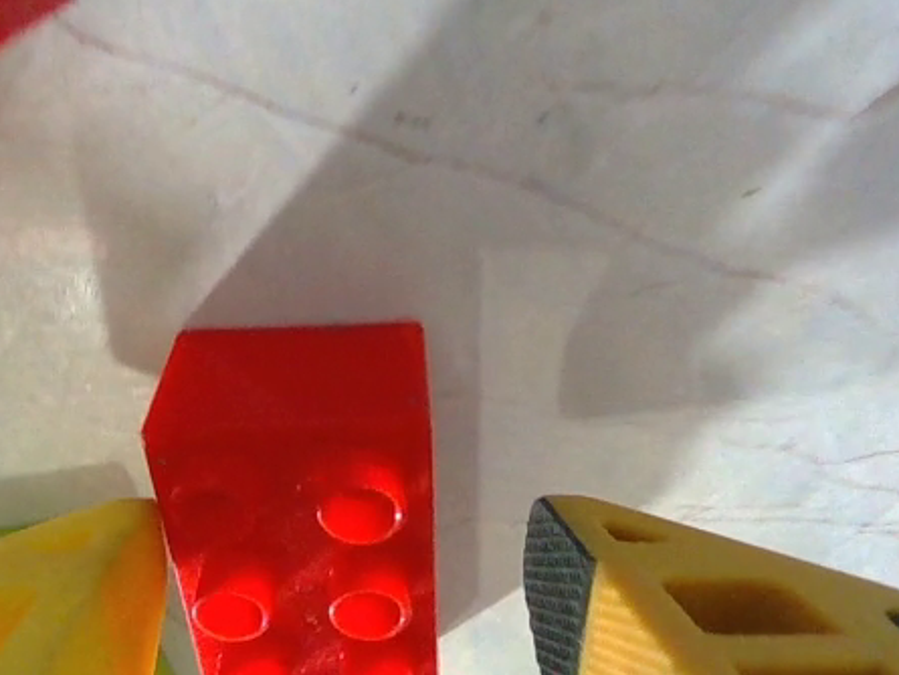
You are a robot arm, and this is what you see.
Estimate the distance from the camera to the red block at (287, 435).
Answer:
~0.081 m
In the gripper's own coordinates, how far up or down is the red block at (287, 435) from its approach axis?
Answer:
up: 0.019 m
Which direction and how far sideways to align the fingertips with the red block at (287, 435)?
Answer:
left: 0.006 m
